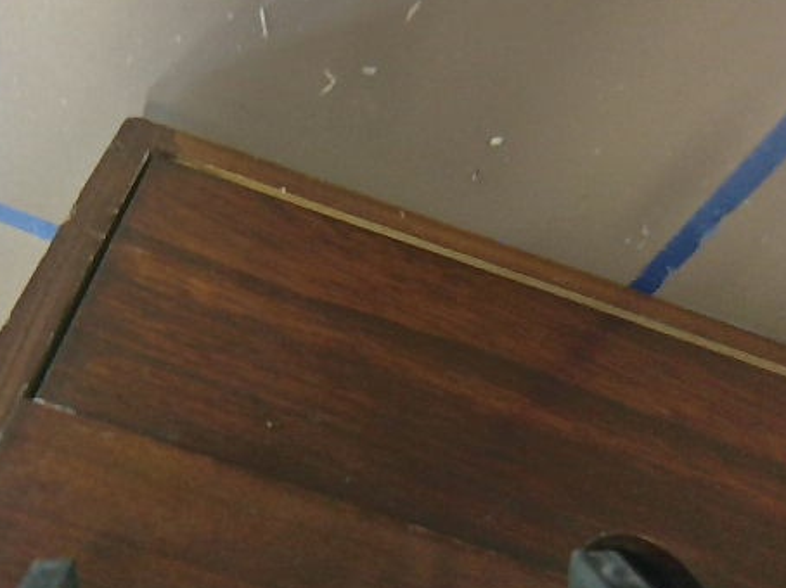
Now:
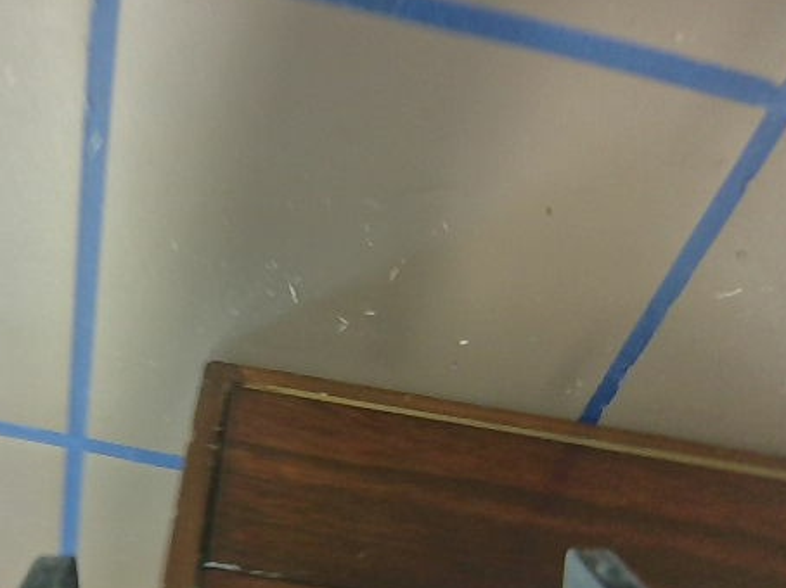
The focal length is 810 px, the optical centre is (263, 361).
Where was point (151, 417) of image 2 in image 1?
[58, 184]
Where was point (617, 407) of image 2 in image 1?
[688, 272]
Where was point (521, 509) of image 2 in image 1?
[520, 396]
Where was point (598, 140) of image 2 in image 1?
out of view
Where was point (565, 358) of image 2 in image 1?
[637, 194]
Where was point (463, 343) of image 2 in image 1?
[495, 142]
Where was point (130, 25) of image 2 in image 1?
out of view
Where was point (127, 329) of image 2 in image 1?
[20, 47]
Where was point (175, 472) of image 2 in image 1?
hidden
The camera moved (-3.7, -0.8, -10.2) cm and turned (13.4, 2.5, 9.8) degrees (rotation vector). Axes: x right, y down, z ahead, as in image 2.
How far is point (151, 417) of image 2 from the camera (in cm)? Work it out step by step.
Match in image 1: (58, 184)
Lens distortion: small
With the camera's turn undone = (58, 184) rotated by (-13.4, -2.5, -9.8) degrees = (13, 414)
Shift in x = 13 − 151 = -138 px
Pixels from centre = 13 − 263 = -250 px
Depth = (focal length × move right − pixels from centre × move ahead) ÷ shift = (810 × (-3.7) − (-250) × (-10.2)) ÷ (-138) = (-2997 − 2550) ÷ (-138) = -5547 ÷ (-138) = 40.2 cm
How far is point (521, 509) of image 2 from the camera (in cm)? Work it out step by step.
Match in image 1: (520, 396)
Lens distortion: small
With the camera's turn undone = (520, 396) rotated by (-13.4, -2.5, -9.8) degrees = (508, 546)
Shift in y = 546 − 509 = 37 px
Pixels from centre = 546 − 361 = 185 px
Depth = (focal length × move down − pixels from centre × move ahead) ÷ shift = (810 × (-0.8) − 185 × (-10.2)) ÷ 37 = (-648 − (-1887)) ÷ 37 = 1239 ÷ 37 = 33.5 cm
